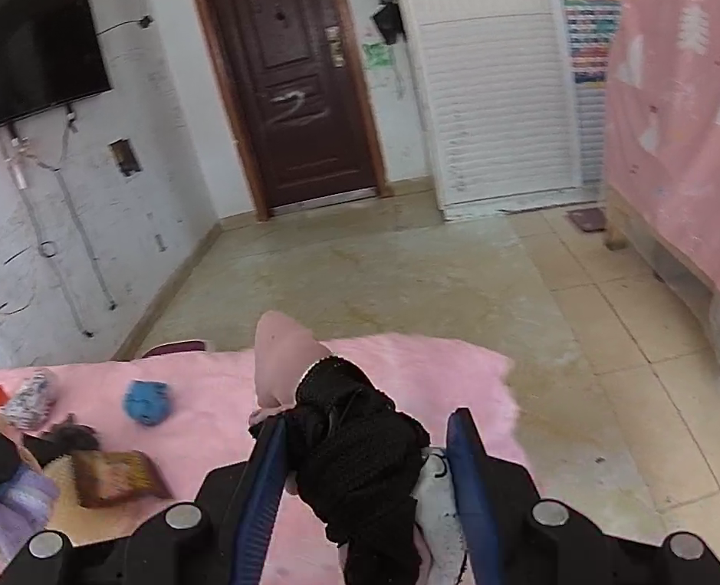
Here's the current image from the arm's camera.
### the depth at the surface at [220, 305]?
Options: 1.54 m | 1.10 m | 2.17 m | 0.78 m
2.17 m

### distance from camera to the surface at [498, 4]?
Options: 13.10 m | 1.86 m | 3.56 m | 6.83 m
1.86 m

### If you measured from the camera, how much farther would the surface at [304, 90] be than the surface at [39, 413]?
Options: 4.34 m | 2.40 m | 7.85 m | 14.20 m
2.40 m

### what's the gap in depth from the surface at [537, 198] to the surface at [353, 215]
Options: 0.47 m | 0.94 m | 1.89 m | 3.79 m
0.47 m

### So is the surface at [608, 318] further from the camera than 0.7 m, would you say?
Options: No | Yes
Yes

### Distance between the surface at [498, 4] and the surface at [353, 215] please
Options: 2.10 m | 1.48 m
1.48 m

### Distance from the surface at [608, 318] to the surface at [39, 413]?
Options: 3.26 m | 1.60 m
1.60 m

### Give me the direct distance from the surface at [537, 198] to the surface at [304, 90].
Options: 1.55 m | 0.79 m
1.55 m

